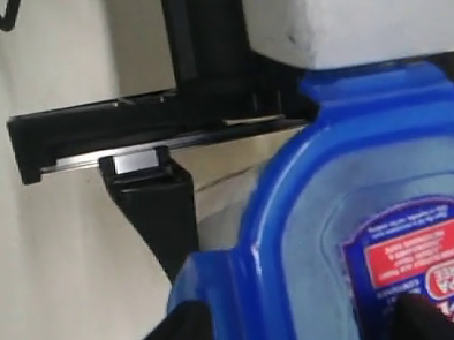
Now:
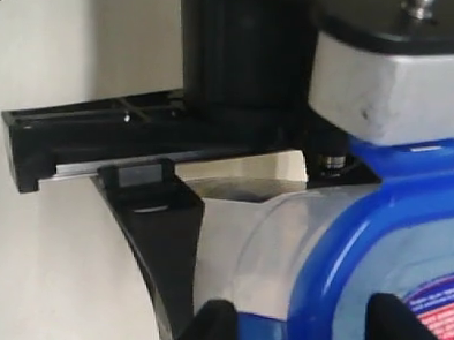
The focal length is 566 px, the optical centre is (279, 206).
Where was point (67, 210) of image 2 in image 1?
[107, 217]
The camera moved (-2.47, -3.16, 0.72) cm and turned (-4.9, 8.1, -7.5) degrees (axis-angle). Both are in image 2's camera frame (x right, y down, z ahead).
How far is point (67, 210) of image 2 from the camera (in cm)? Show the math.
In image 1: (107, 217)
Lens distortion: small
Corrected for the turn = (107, 217) rotated by (4.9, -8.1, 7.5) degrees = (18, 138)
Parallax in y = 138 - 210 = -72 px
Pixels from centre = 138 - 206 = -68 px
Depth = (focal length * move down - pixels from centre * move ahead) / parallax = (566 * (-3.16) - (-68) * 0.72) / (-72) = (-1788.56 - (-48.96)) / (-72) = -1739.6 / (-72) = 24.2 cm
